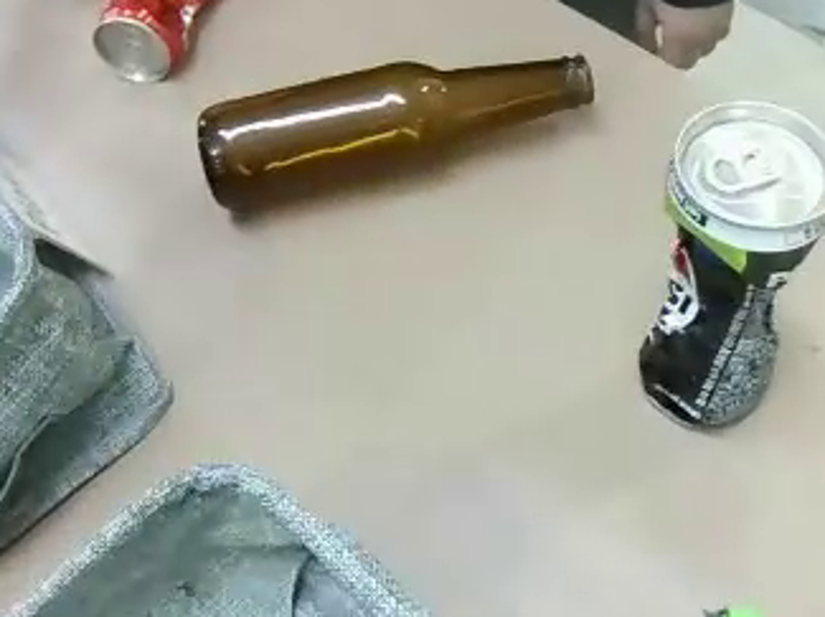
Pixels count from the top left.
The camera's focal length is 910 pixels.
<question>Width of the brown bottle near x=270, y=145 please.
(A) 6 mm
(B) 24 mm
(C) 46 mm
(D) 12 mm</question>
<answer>C</answer>
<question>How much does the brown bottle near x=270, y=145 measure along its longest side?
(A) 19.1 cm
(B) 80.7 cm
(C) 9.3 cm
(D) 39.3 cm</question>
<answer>A</answer>
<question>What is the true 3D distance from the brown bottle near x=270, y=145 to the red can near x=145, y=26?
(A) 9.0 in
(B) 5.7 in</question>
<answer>B</answer>
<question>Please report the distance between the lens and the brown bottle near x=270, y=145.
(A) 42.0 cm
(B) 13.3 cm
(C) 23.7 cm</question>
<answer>A</answer>
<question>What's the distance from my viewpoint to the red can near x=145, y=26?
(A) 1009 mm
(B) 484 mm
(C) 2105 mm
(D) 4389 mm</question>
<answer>B</answer>
